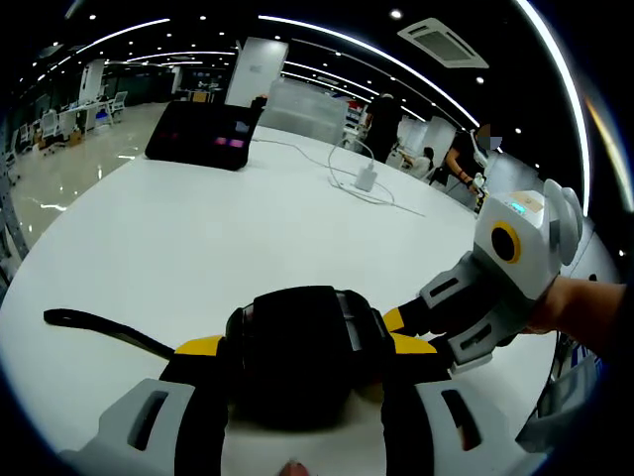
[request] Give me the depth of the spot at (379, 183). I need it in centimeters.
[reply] 65.4 centimeters.
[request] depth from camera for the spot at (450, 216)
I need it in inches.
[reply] 28.0 inches.
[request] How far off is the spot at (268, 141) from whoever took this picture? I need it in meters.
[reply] 0.665 meters.
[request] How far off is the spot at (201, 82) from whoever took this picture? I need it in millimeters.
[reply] 3600 millimeters.
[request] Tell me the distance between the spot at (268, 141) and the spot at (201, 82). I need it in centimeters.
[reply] 534.5 centimeters.
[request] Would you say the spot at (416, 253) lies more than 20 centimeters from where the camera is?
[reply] Yep.
